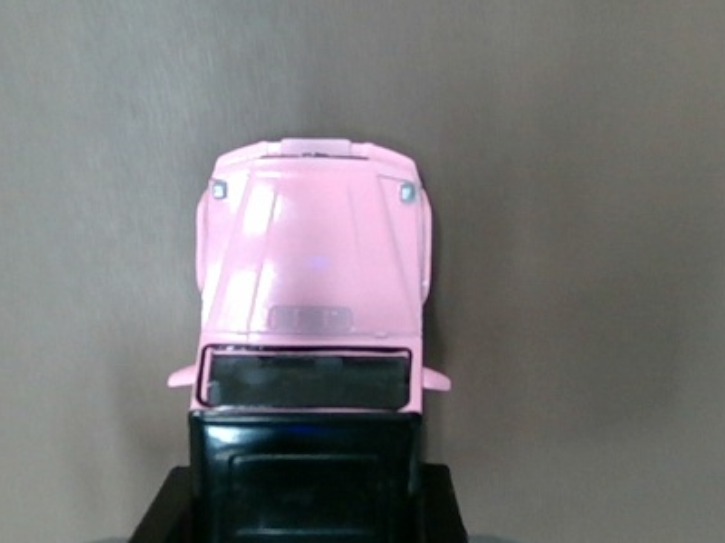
**Locate a pink hood with one point.**
<314, 256>

